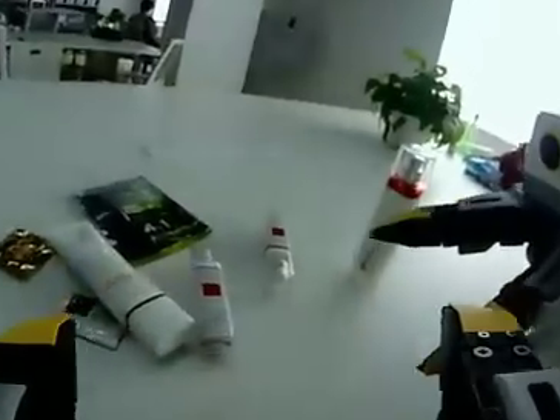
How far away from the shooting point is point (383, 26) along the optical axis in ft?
8.174

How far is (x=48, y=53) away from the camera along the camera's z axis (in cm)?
158.9

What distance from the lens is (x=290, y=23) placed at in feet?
10.646

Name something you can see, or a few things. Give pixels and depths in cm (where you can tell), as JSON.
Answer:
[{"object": "dark green packet", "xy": [143, 217], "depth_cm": 36.3}, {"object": "smaller red-labelled tube", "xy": [211, 297], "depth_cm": 26.0}, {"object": "large white tube", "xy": [123, 285], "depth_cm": 23.8}, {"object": "small tube", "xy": [279, 251], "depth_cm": 34.5}, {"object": "red band", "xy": [402, 188]}, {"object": "potted plant", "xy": [419, 102], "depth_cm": 96.8}]

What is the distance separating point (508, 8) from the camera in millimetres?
1694

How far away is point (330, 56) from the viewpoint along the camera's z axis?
296.1 cm

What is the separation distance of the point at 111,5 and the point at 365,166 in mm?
5870

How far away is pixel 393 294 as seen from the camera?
368 millimetres

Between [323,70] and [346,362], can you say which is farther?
[323,70]

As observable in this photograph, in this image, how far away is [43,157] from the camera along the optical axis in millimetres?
407

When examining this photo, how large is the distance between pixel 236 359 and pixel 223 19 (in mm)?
2975

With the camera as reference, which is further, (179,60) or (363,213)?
(179,60)

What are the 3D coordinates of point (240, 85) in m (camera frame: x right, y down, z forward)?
(-0.384, -1.235, 3.054)

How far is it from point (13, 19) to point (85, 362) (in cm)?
561.3

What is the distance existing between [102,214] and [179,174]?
0.562ft

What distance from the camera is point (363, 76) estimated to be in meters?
2.746

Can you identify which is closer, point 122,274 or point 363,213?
point 122,274

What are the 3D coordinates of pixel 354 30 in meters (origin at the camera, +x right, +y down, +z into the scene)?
(0.750, -1.683, 2.708)
